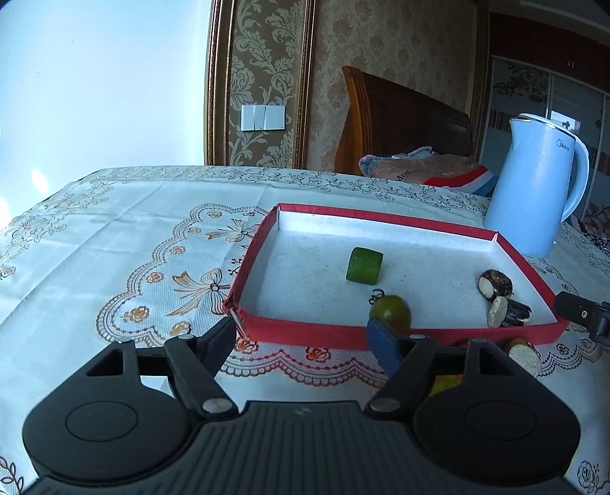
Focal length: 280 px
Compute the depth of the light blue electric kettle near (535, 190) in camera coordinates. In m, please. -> 0.341 m
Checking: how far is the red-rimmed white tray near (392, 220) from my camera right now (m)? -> 0.347 m
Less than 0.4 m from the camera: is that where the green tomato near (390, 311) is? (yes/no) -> Yes
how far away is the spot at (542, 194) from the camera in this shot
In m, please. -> 0.336 m
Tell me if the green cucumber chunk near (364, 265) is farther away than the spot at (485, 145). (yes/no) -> No
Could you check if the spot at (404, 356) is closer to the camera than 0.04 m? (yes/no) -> No
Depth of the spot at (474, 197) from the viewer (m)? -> 0.622 m
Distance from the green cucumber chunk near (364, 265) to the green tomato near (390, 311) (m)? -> 0.069 m
